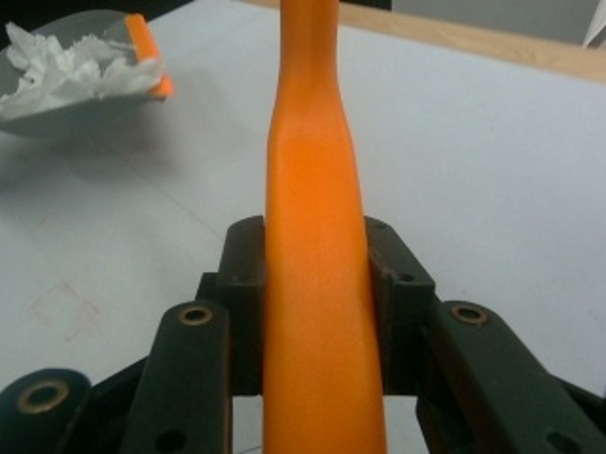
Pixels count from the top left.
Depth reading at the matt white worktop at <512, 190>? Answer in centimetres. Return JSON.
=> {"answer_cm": 27.8}
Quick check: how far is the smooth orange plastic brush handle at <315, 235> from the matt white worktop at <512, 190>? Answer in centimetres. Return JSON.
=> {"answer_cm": 23.2}
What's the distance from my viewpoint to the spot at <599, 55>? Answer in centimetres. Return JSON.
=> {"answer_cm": 41.1}
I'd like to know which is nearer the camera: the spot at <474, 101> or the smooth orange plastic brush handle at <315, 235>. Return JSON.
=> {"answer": "smooth orange plastic brush handle at <315, 235>"}
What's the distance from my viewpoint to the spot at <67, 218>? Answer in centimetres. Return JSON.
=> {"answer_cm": 29.6}
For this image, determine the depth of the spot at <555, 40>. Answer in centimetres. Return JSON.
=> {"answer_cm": 156.4}
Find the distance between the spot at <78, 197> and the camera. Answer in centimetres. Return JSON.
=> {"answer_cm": 31.2}
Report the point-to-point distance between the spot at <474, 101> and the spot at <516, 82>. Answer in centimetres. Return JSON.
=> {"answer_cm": 4.5}
